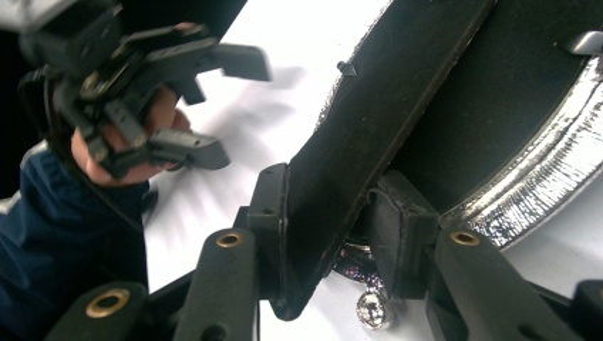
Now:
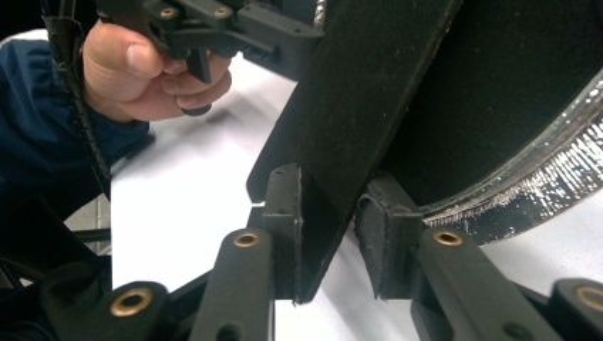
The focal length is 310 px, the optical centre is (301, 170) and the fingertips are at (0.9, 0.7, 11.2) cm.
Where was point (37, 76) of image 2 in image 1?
[50, 173]
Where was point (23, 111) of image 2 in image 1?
[49, 203]
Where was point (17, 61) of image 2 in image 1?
[35, 168]
